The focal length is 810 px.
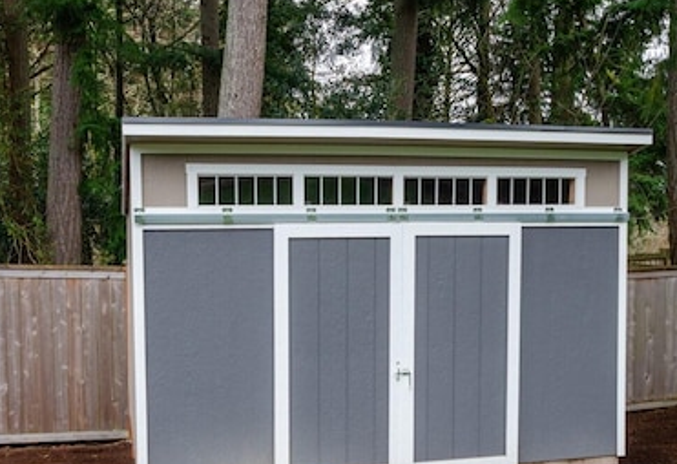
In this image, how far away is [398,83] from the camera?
10.3 meters

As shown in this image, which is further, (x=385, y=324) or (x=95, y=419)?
(x=95, y=419)

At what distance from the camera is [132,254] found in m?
4.75

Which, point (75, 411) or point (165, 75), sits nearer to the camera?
point (75, 411)

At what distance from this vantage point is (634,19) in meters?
7.37

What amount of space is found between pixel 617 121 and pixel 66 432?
8996mm

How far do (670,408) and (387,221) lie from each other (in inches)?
169

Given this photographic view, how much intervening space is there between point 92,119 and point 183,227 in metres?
4.53

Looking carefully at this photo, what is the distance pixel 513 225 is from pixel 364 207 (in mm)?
982

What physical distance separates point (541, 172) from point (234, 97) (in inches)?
123

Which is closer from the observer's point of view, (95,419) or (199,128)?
(199,128)

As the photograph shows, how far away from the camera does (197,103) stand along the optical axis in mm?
13347

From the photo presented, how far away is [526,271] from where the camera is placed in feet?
16.8

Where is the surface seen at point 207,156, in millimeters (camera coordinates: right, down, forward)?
(-750, -434, 4693)

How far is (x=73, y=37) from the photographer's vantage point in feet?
28.2

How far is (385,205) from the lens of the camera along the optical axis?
16.1 feet

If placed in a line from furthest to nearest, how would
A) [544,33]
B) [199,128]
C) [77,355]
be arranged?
[544,33]
[77,355]
[199,128]

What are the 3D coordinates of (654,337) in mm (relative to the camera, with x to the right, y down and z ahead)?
(3065, 1018, 7639)

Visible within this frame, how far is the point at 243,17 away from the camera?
23.7ft

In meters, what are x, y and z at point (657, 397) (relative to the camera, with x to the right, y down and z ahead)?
(3.11, 1.61, 7.66)

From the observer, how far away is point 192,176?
4.69 meters

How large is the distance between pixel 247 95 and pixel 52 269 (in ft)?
7.23

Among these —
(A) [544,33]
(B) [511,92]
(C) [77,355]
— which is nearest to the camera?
(C) [77,355]
